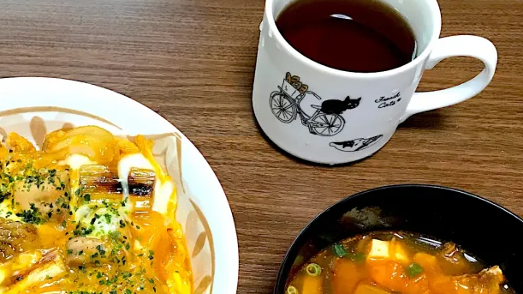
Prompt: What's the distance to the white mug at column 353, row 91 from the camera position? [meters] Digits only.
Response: 0.382

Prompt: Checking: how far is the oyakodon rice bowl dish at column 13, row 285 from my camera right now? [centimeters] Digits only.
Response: 39.5

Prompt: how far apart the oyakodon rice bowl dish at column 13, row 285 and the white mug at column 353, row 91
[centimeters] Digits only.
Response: 18.2

